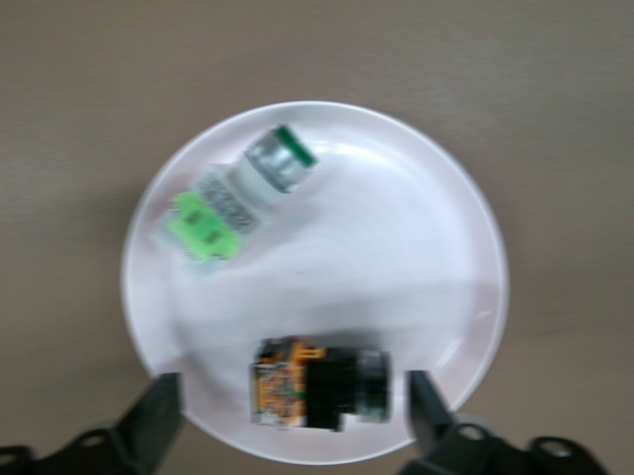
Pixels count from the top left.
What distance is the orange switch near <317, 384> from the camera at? Approximately 184 mm.
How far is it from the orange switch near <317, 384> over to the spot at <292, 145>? Roughly 113 mm.
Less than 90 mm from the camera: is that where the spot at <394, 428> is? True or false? False
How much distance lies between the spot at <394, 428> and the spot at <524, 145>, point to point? roughly 161 mm
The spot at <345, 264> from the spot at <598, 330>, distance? Close to 139 mm.
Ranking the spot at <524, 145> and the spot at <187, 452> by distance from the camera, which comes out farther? That's the spot at <187, 452>.
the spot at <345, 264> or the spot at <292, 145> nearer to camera The spot at <292, 145> is in front.
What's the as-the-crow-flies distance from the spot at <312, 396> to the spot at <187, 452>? Straight line: 101 mm.
